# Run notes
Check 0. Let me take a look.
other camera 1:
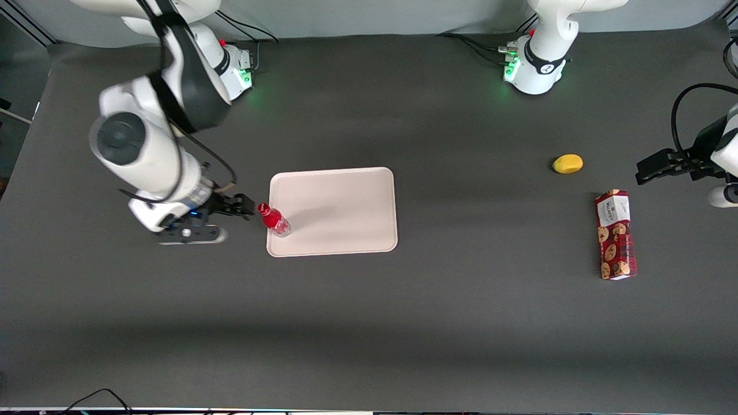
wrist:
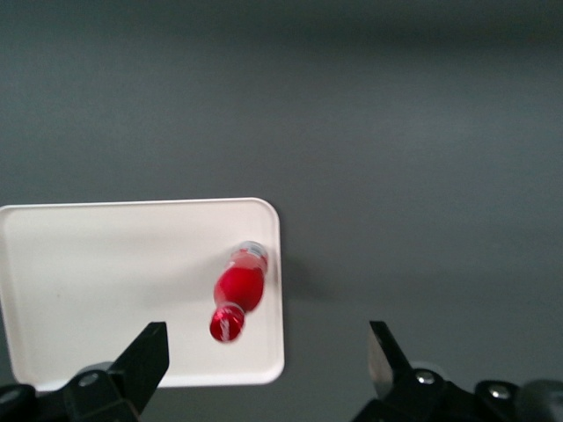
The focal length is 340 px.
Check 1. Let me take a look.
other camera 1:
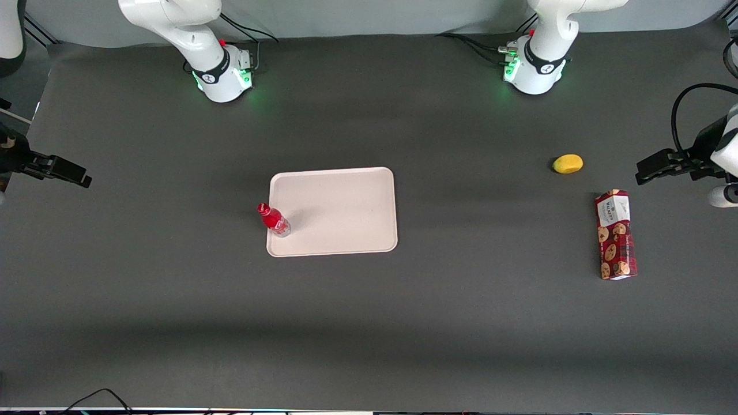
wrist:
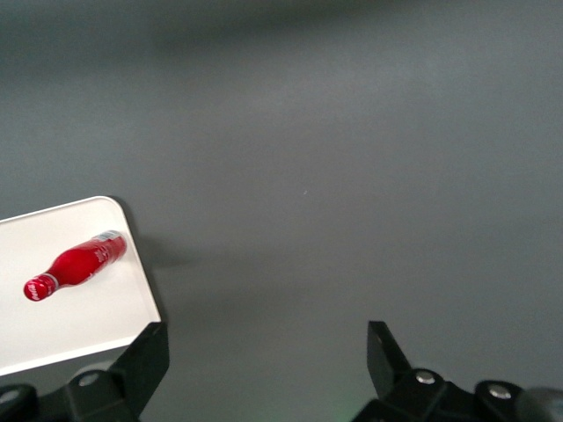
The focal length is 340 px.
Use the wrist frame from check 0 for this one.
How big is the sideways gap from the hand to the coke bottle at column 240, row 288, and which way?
It's 34 mm to the left.
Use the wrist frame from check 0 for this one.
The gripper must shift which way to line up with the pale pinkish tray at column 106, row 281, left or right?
Looks like left.
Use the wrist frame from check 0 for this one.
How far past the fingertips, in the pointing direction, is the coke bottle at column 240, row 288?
Something like 167 mm.
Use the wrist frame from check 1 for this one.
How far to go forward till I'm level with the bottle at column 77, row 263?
Roughly 296 mm.
